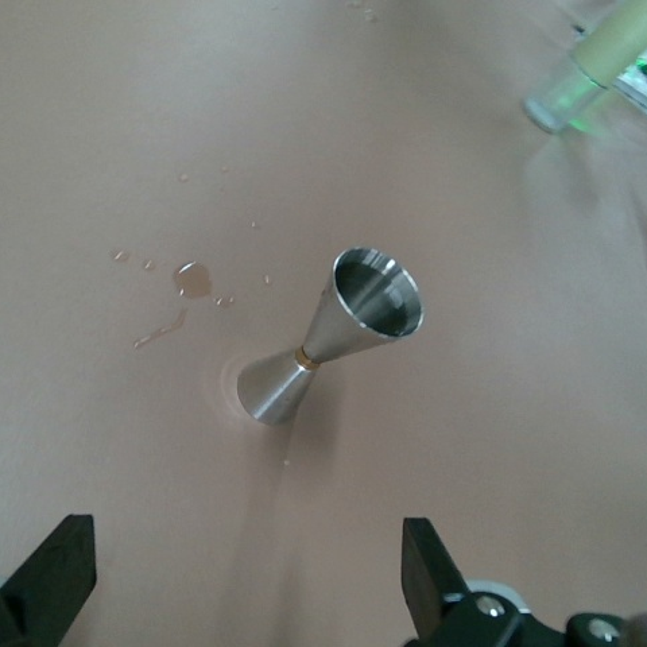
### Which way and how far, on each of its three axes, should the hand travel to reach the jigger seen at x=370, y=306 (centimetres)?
right 5, up 6, forward 9

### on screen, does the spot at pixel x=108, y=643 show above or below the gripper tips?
below

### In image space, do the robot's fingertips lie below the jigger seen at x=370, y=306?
yes

